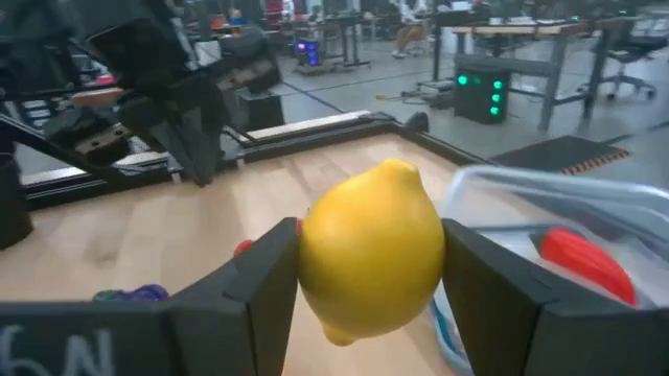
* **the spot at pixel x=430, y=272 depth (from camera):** 8.8 centimetres
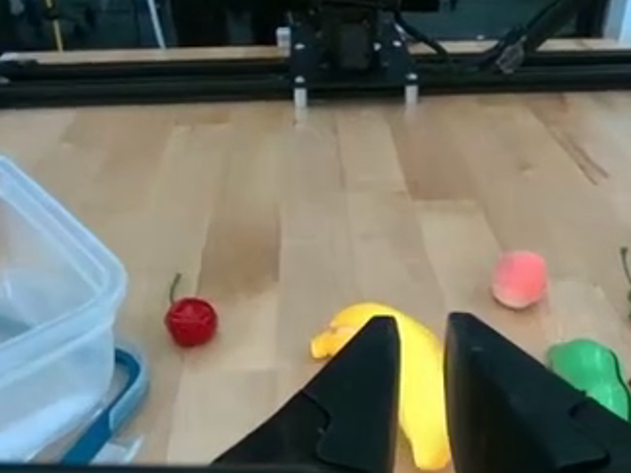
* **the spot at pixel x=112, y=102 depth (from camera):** 61.5 centimetres
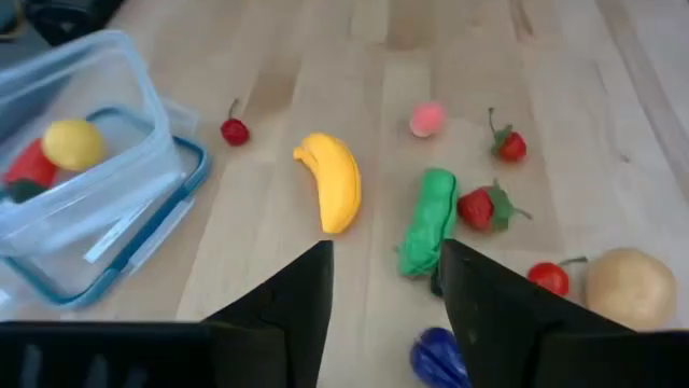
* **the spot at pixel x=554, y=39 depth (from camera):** 37.2 centimetres
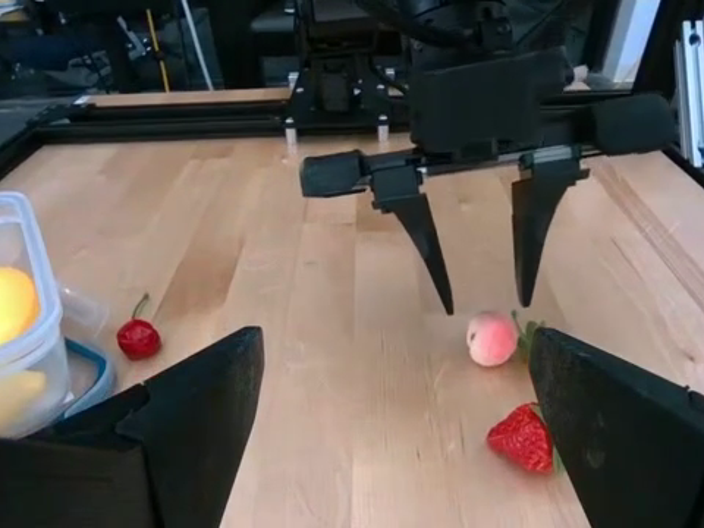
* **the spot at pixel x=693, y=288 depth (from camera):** 33.4 centimetres
